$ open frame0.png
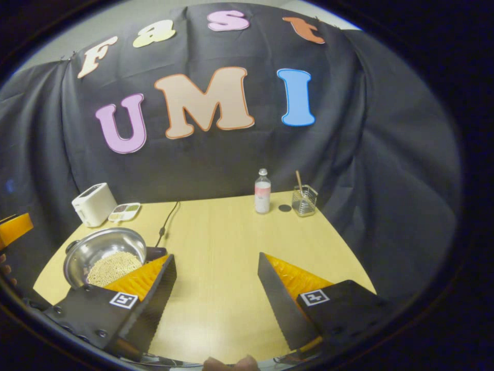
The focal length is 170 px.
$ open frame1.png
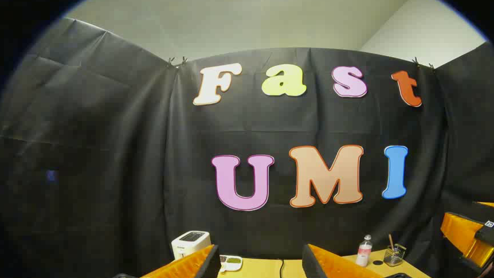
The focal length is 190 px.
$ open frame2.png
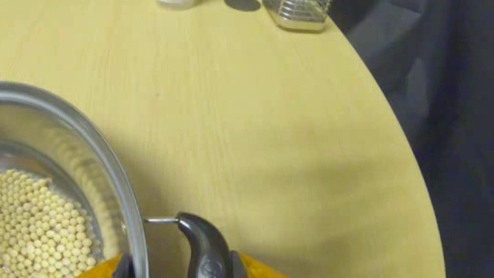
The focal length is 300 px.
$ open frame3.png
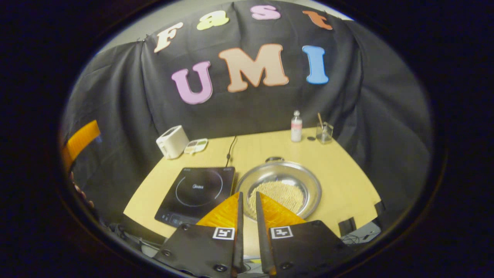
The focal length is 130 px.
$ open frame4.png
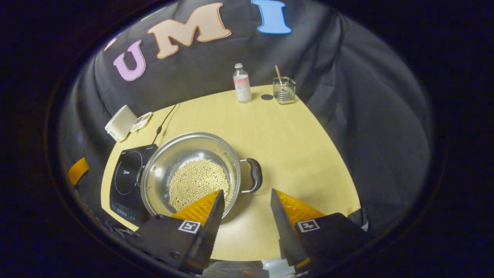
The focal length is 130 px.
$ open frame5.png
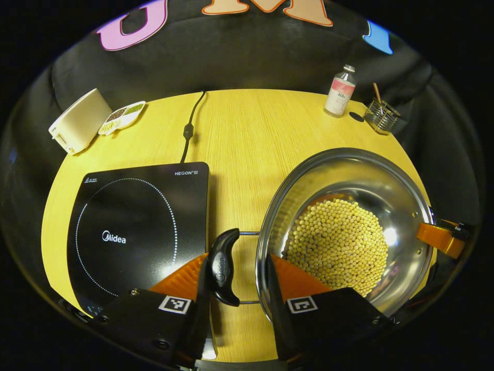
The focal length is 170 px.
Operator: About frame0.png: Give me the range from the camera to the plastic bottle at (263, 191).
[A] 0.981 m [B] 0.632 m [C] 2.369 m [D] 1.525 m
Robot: [B] 0.632 m
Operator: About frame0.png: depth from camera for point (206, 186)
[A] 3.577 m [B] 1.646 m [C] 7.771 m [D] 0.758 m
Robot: [D] 0.758 m
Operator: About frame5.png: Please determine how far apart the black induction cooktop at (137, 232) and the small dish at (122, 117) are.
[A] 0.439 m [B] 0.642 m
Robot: [A] 0.439 m
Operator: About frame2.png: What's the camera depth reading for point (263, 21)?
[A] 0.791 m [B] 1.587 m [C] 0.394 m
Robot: [C] 0.394 m
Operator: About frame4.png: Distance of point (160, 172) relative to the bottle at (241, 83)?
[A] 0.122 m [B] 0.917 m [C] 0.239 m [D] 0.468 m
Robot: [D] 0.468 m
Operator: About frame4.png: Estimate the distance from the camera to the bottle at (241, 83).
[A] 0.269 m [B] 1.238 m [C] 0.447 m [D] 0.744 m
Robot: [C] 0.447 m
